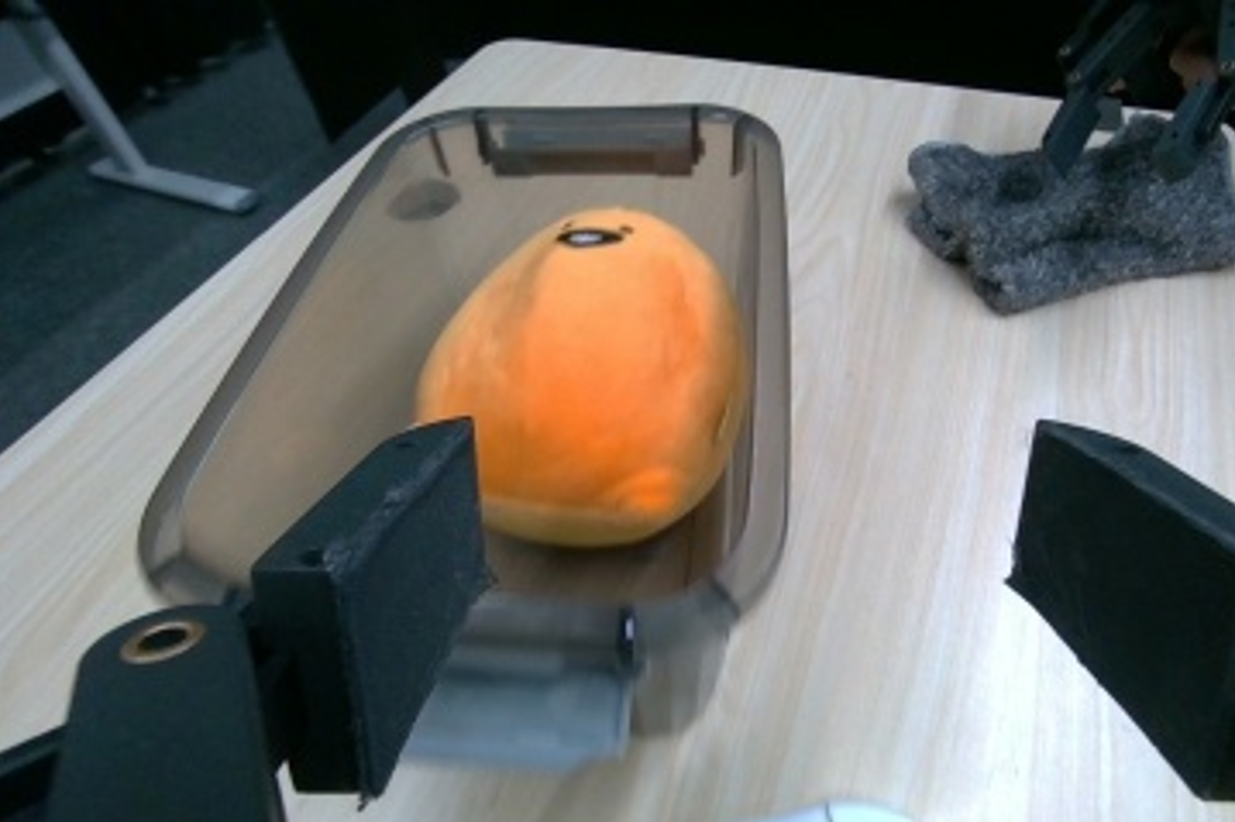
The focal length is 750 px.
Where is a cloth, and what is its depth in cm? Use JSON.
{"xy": [1050, 232], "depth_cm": 40.3}
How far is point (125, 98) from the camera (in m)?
2.094
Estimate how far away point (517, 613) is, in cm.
16.5
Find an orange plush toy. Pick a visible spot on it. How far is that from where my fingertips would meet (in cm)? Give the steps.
Where the fingertips would meet: at (748, 462), depth ≈ 11.4 cm
Orange plush toy: at (589, 366), depth ≈ 25.4 cm
Ahead = object depth - fingertip depth = 25.4 - 11.4 = 14.0 cm
Right of the fingertips ≈ -4.2 cm
Down from the fingertips ≈ -2.3 cm
Total distance = √(ahead² + right² + down²) = √(14.0² + (-4.2)² + (-2.3)²) = 14.8 cm
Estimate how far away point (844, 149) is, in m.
0.522
